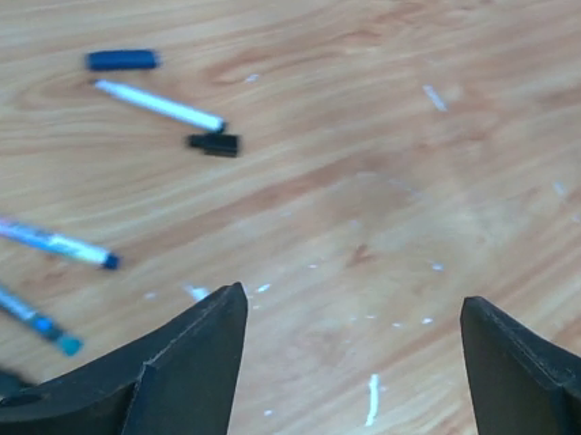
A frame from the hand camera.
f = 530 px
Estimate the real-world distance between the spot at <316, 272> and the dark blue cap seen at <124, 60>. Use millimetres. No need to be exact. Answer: around 185 millimetres
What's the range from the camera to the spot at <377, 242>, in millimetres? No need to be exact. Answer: around 387 millimetres
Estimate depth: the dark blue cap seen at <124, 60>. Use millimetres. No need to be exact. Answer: around 355 millimetres
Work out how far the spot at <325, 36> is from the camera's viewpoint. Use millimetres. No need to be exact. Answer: around 421 millimetres
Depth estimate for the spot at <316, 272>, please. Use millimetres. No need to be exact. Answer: around 367 millimetres
